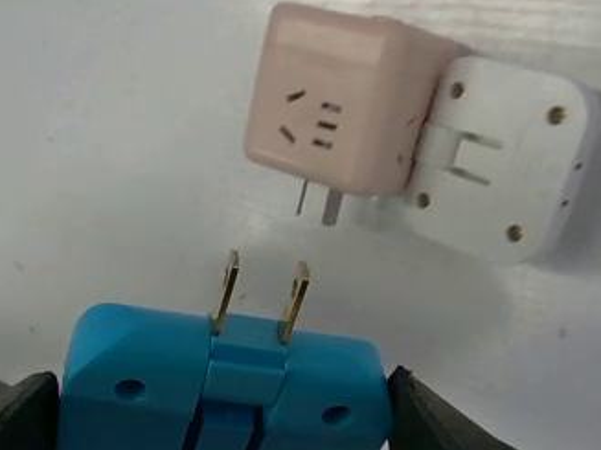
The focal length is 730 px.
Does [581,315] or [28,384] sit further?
[581,315]

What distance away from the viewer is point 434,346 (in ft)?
0.999

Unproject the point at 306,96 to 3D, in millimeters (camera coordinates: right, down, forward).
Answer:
(1, -44, 257)

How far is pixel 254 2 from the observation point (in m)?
0.328

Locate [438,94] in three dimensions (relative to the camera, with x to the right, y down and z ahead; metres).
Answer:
(0.048, -0.045, 0.264)

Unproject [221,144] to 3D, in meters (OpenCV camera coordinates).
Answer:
(-0.038, -0.038, 0.346)

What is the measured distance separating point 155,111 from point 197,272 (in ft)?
0.273

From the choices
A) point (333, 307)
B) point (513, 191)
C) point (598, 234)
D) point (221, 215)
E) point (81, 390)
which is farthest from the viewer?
point (221, 215)

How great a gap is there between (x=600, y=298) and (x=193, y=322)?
0.617 ft

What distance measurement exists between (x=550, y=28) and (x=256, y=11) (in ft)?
0.411

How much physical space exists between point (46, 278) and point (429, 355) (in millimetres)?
236

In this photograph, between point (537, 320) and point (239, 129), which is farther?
point (239, 129)

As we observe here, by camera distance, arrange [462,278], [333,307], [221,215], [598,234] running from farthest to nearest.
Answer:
[221,215], [333,307], [462,278], [598,234]

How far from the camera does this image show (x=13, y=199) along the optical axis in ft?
1.396

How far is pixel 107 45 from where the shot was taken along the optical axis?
0.374 metres

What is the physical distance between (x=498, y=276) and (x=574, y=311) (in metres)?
0.030

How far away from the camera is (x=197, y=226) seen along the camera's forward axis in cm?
35.9

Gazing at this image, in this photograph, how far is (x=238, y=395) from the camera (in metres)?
0.130

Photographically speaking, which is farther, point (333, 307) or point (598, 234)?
point (333, 307)

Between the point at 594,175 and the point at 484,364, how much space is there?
0.276 ft

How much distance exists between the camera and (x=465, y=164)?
0.258 meters

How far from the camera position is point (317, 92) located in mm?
255

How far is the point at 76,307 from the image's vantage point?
0.410 meters
